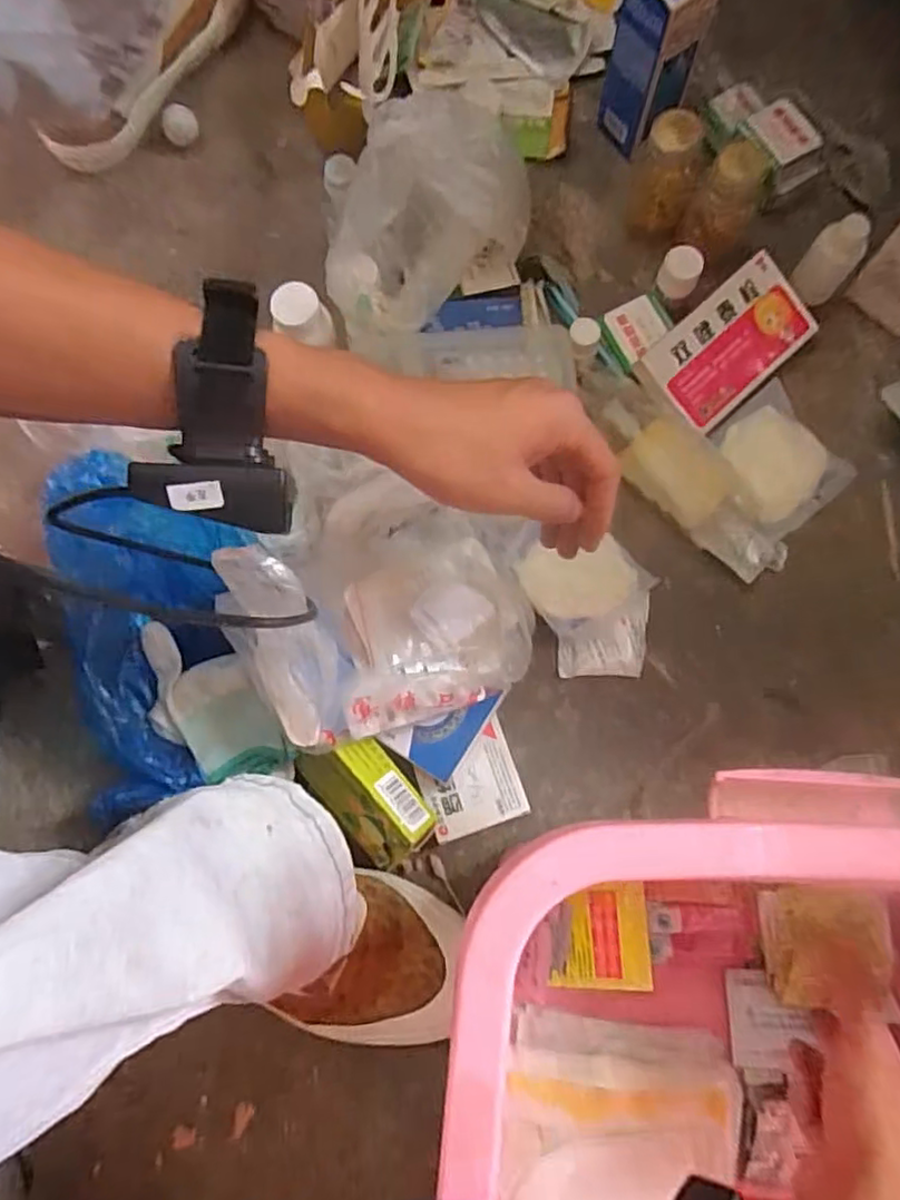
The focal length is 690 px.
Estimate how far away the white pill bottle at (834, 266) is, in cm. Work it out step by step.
Opposite edges: (865, 215), (800, 300)
Real size: about 8.5 cm
Size in pixels = sqrt((865 - 800)^2 + (300 - 215)^2) = 107 px
Depth = focal length * real size / size in pixels = 690 * 8.5 / 107 = 54.8 cm
